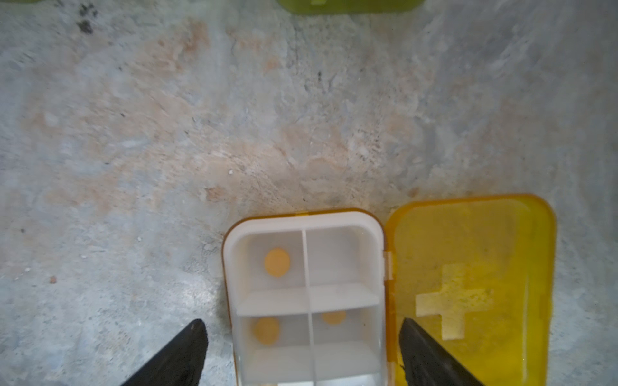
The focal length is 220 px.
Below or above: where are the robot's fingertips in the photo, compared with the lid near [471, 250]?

below

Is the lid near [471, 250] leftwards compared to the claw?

no

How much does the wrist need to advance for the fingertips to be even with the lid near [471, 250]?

about 2.4 cm

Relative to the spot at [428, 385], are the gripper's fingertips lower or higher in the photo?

higher

